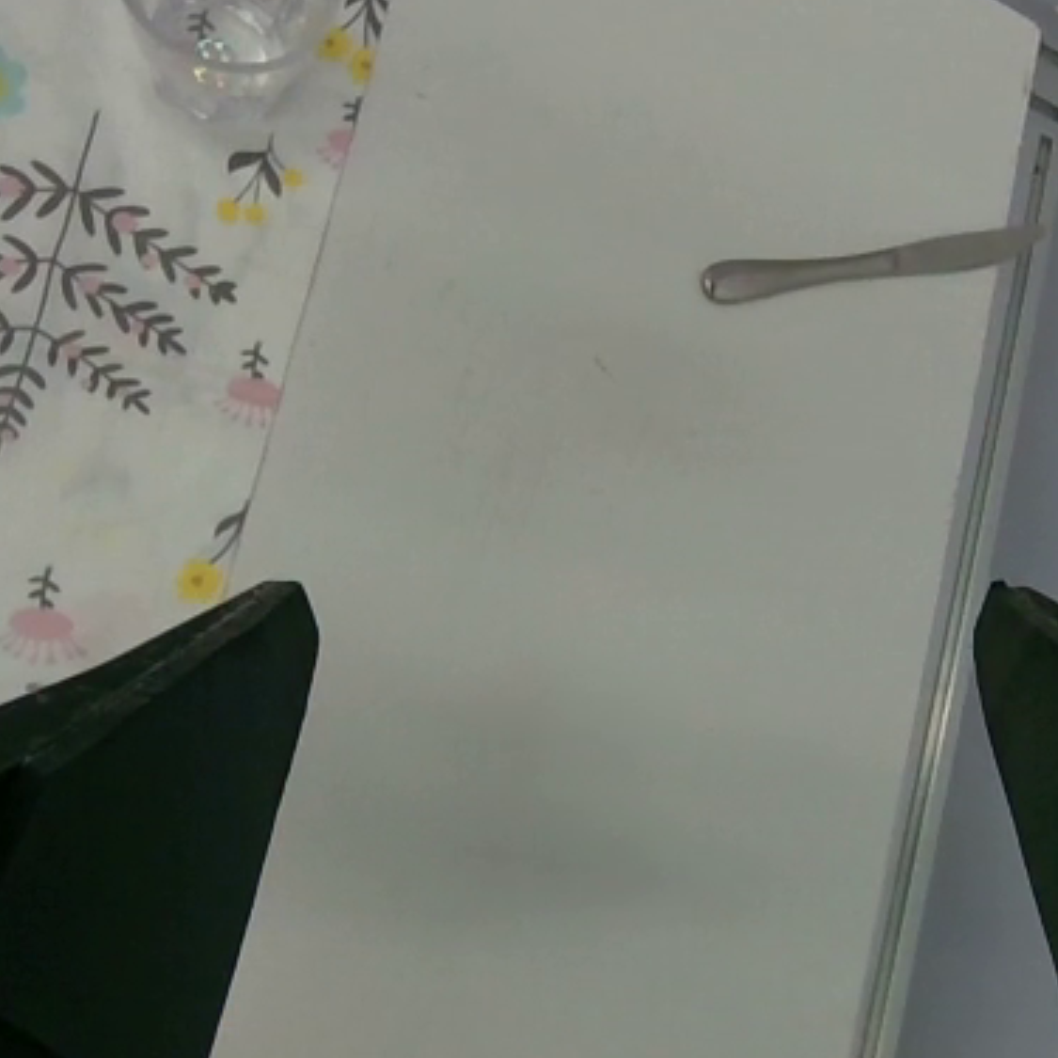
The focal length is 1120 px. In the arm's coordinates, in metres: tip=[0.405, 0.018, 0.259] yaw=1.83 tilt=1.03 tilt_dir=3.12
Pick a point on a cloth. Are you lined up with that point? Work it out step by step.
Cloth: at (29, 280)
Spot straight below the gripper: (328, 591)
Offset right in the picture ≈ -0.097 m
Offset up in the picture ≈ 0.098 m
Picture right, in the arm's axes = (cos(yaw), sin(yaw)) = (cos(1.83), sin(1.83)) = (-0.256, 0.967)
Picture up, in the arm's axes = (-sin(yaw), cos(yaw)) = (-0.967, -0.256)
Move = offset right * picture right + offset up * picture up = -0.097 * (-0.256, 0.967) + 0.098 * (-0.967, -0.256) = (-0.070, -0.119) m
New position = tip + move = (0.405, 0.018) + (-0.070, -0.119) = (0.335, -0.101) m
Distance to move = sqrt((-0.070)^2 + (-0.119)^2) = 0.138 m
Lined up (within 0.02 m)? 0.138 >= 0.02, so no
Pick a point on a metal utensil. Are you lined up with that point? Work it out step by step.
Metal utensil: at (737, 280)
Spot straight below the gripper: (328, 591)
Offset right in the picture ≈ 0.161 m
Offset up in the picture ≈ 0.126 m
Picture right, in the arm's axes = (cos(yaw), sin(yaw)) = (cos(1.83), sin(1.83)) = (-0.256, 0.967)
Picture up, in the arm's axes = (-sin(yaw), cos(yaw)) = (-0.967, -0.256)
Move = offset right * picture right + offset up * picture up = 0.161 * (-0.256, 0.967) + 0.126 * (-0.967, -0.256) = (-0.163, 0.123) m
New position = tip + move = (0.405, 0.018) + (-0.163, 0.123) = (0.242, 0.141) m
Distance to move = sqrt((-0.163)^2 + 0.123^2) = 0.204 m
Lined up (within 0.02 m)? 0.204 >= 0.02, so no
